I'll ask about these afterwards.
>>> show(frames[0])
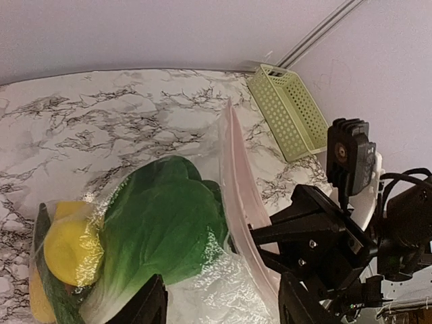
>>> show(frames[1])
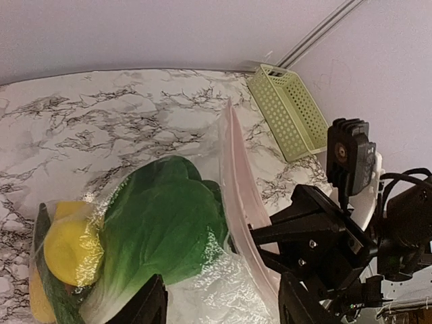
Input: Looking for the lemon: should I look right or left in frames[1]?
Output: left
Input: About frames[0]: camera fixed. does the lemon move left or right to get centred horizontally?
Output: right
